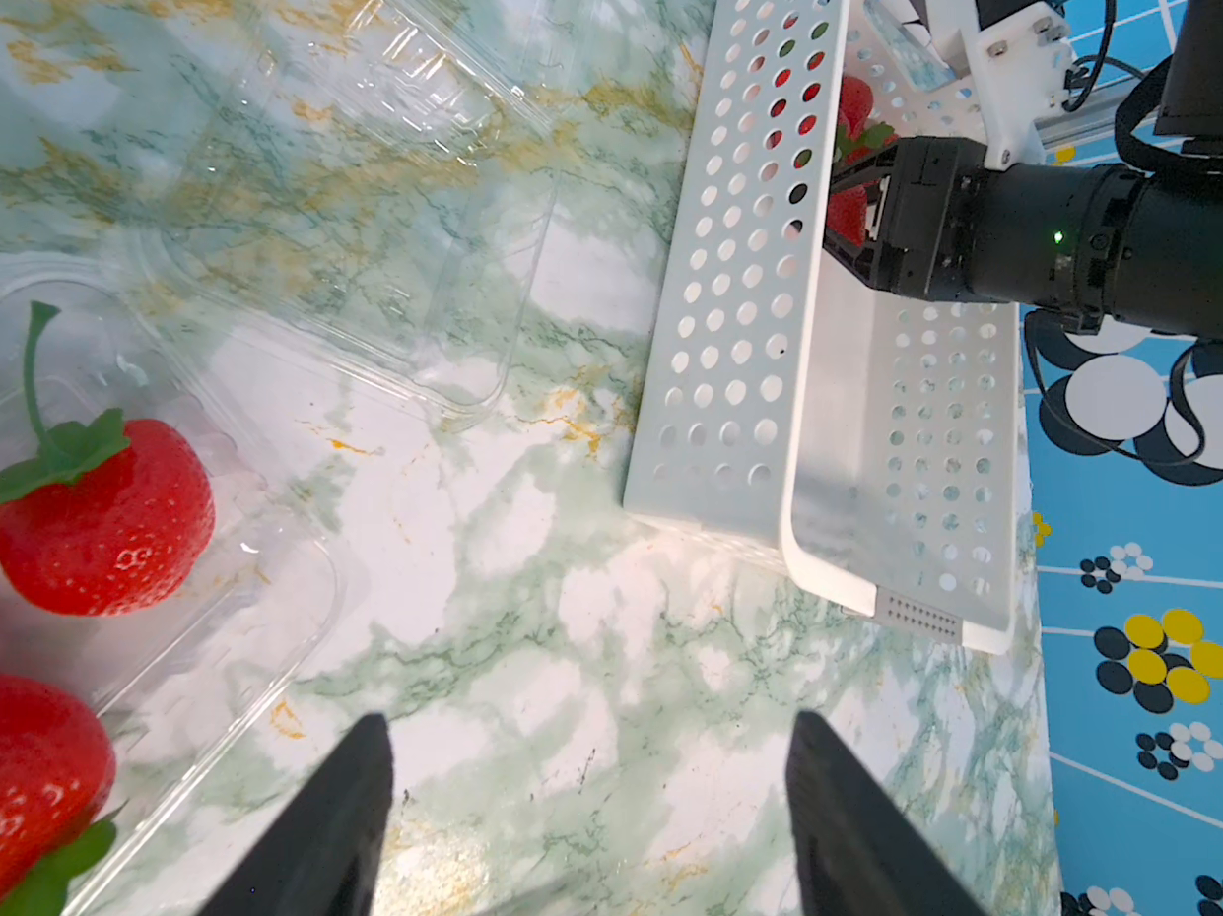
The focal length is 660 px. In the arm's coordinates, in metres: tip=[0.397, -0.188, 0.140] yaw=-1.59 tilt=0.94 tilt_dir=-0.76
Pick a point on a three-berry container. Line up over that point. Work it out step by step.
Three-berry container: pixel (275, 556)
Where the gripper would land: (278, 627)
Offset right in the image ≈ -0.002 m
Offset up in the image ≈ 0.018 m
Image right, in the arm's axes = (cos(yaw), sin(yaw)) = (cos(-1.59), sin(-1.59)) = (-0.019, -1.000)
Image up, in the arm's axes = (-sin(yaw), cos(yaw)) = (1.000, -0.019)
Move = offset right × image right + offset up × image up = -0.002 × (-0.019, -1.000) + 0.018 × (1.000, -0.019) = (0.018, 0.002) m
Goal = tip + move = (0.397, -0.188) + (0.018, 0.002) = (0.415, -0.186) m
Distance to move = √(0.018² + 0.002²) = 0.018 m
Lined up to begin with (within 0.02 m)? 0.018 < 0.02, so yes
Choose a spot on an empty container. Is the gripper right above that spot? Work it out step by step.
Empty container: pixel (377, 228)
Where the gripper would land: (278, 627)
Offset right in the image ≈ 0.021 m
Offset up in the image ≈ 0.113 m
Image right, in the arm's axes = (cos(yaw), sin(yaw)) = (cos(-1.59), sin(-1.59)) = (-0.019, -1.000)
Image up, in the arm's axes = (-sin(yaw), cos(yaw)) = (1.000, -0.019)
Move = offset right × image right + offset up × image up = 0.021 × (-0.019, -1.000) + 0.113 × (1.000, -0.019) = (0.113, -0.023) m
Goal = tip + move = (0.397, -0.188) + (0.113, -0.023) = (0.510, -0.211) m
Distance to move = √(0.113² + (-0.023)²) = 0.115 m
Lined up (within 0.02 m)? 0.115 ≥ 0.02, so no
